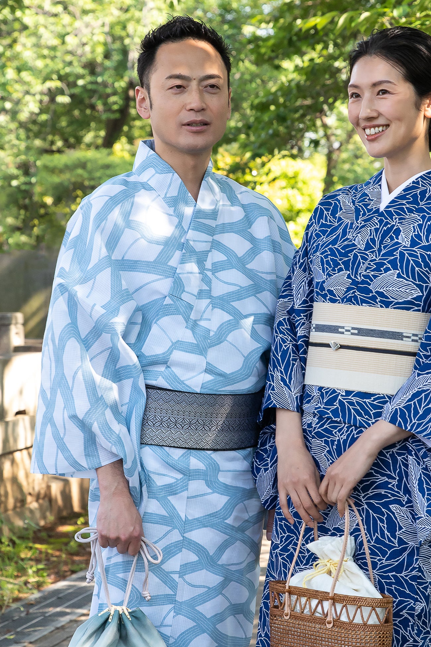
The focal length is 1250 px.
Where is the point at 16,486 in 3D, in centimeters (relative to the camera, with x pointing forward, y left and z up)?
(701, 112, -92)

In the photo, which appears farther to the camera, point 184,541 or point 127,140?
point 127,140

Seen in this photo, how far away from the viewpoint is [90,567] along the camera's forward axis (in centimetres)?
289

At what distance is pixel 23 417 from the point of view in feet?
23.5

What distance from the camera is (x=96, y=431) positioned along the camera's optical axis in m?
2.76

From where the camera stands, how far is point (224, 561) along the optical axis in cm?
284

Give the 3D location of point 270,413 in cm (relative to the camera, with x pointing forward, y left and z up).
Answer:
(288, -13, -21)

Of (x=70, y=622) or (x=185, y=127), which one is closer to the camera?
(x=185, y=127)

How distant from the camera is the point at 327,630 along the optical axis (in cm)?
256

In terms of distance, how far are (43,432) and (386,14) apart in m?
4.39

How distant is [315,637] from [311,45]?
6911 mm

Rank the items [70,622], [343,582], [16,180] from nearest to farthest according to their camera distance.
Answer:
[343,582]
[70,622]
[16,180]

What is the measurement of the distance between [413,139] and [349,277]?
337 mm

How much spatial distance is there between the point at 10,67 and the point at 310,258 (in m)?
22.5

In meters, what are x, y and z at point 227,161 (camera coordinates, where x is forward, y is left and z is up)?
(11.56, -0.11, 1.49)

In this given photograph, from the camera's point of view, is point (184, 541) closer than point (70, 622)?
Yes

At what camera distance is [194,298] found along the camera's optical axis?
9.30ft

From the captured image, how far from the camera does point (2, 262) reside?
10.4 m

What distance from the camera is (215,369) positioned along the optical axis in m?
2.82

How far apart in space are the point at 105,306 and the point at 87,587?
3526mm

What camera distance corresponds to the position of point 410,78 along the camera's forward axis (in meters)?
2.75

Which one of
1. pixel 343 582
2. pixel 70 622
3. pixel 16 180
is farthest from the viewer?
pixel 16 180

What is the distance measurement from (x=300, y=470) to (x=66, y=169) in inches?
793
